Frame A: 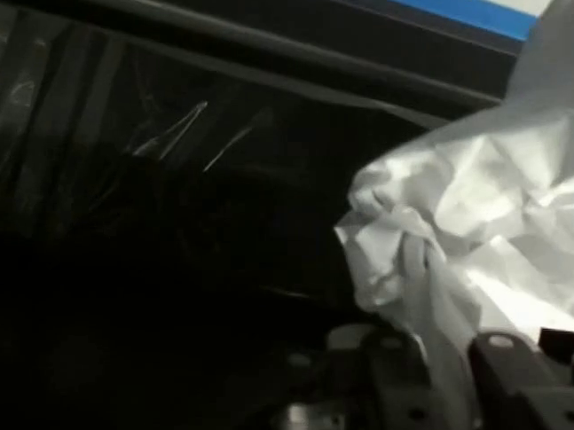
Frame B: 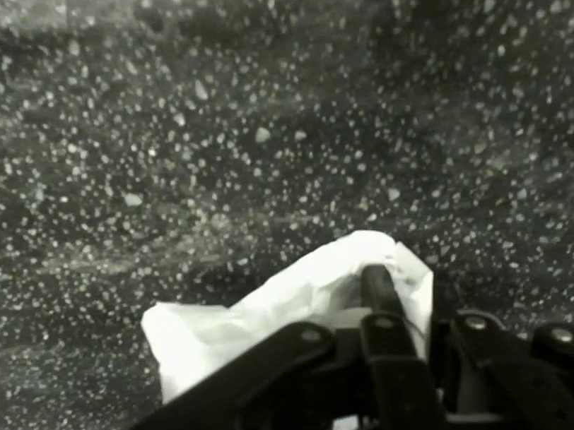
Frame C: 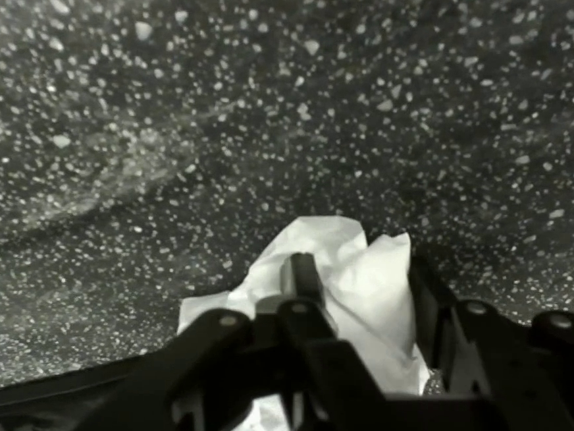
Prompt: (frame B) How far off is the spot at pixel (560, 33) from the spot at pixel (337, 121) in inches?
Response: 2.4

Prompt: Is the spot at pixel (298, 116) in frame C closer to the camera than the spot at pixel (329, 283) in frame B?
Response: yes

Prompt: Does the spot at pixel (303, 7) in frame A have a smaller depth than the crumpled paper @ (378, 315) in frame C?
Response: no

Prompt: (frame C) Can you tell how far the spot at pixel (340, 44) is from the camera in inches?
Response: 4.8

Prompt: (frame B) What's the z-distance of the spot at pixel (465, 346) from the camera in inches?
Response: 4.6

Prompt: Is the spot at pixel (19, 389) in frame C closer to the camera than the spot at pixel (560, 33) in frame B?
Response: no

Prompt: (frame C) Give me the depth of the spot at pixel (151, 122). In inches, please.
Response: 5.5

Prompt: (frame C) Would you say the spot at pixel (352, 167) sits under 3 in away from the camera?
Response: no

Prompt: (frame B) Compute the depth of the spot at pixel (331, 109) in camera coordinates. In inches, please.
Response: 5.8

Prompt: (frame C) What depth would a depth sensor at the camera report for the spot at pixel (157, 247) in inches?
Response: 6.9

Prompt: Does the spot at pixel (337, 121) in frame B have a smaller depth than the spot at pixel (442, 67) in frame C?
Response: no

